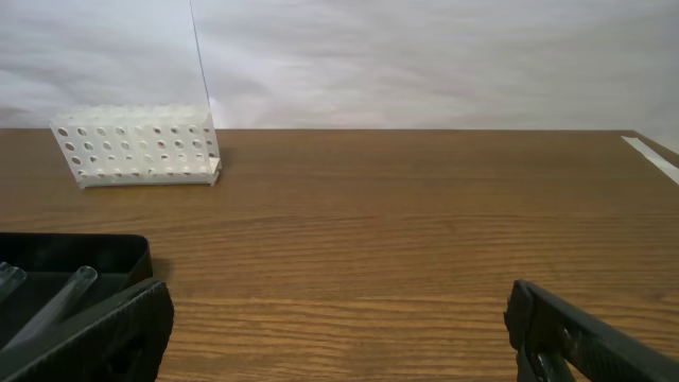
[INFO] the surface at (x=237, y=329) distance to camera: 11in.
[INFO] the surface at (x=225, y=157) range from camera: 21in.
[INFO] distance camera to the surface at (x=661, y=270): 14in.
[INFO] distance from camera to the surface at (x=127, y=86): 23in.
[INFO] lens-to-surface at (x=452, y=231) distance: 15in.
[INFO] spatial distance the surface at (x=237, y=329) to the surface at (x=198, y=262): 4in.
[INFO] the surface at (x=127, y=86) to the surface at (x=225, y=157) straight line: 9in.
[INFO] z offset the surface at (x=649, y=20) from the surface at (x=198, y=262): 7in.
